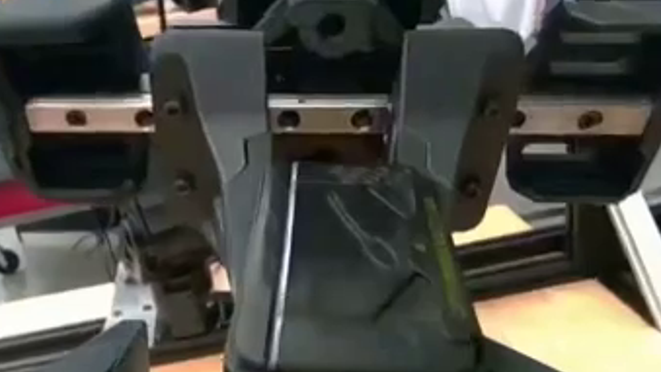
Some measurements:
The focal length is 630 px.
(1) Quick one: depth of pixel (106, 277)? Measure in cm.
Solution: The z-distance from the camera to pixel (106, 277) is 247 cm.
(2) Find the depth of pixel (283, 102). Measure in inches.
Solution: Pixel (283, 102) is at a depth of 7 in.
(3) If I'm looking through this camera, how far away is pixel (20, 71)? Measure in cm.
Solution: From the lens, pixel (20, 71) is about 17 cm away.
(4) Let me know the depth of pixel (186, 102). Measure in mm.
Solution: Pixel (186, 102) has a depth from the camera of 156 mm.
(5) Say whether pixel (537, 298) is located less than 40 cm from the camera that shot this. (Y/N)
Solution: N
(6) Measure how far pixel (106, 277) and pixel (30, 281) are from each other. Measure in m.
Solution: Pixel (30, 281) lies at a distance from pixel (106, 277) of about 0.39 m.
